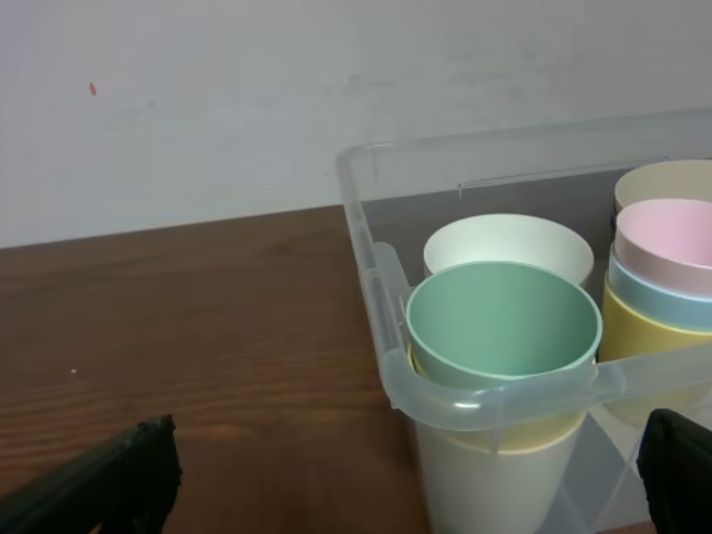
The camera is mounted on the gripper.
tcp to the blue cup at column 691, row 312 along the approach axis, how far
[1] 44.8 cm
[2] 84.0 cm
[3] 23.9 cm
[4] 12.7 cm
-> 4
teleop check: sideways distance from claw to the pale green cup at column 503, row 319?
[1] right by 5.1 cm
[2] left by 5.1 cm
-> 1
Does the blue cup at column 691, row 312 appear on the left or right relative to the tool tip?
[1] left
[2] right
-> 2
How far must I push the gripper forward so the fingertips line up with the pale pinkish cup at column 699, row 248?
[1] 17.8 cm
[2] 9.4 cm
[3] 5.0 cm
[4] 2.6 cm
-> 1
Where's the pale pinkish cup at column 699, row 248 relative to the claw, left or right?
[1] left
[2] right
-> 2
Forward distance along the gripper's axis, fingertips to the pale green cup at column 503, row 319?
[1] 6.5 cm
[2] 3.3 cm
[3] 12.8 cm
-> 3
